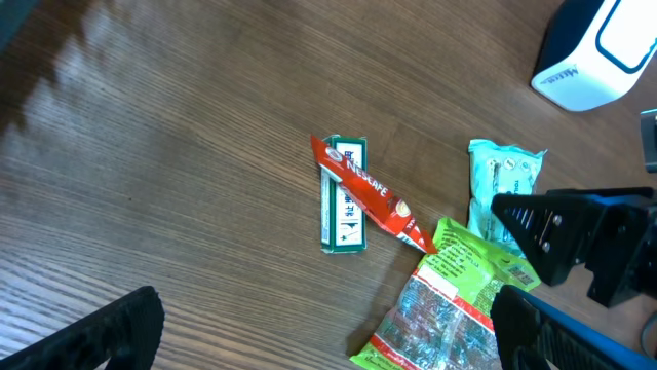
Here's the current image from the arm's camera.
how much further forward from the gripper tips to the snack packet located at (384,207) 0.176 m
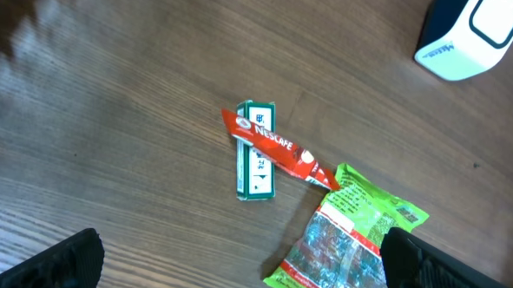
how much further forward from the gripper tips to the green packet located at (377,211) 0.184 m
